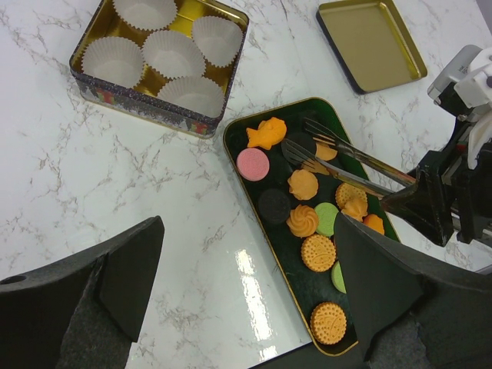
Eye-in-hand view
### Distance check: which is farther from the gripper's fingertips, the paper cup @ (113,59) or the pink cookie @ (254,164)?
paper cup

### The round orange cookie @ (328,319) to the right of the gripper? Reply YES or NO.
YES.

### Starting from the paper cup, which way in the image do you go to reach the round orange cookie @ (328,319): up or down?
down

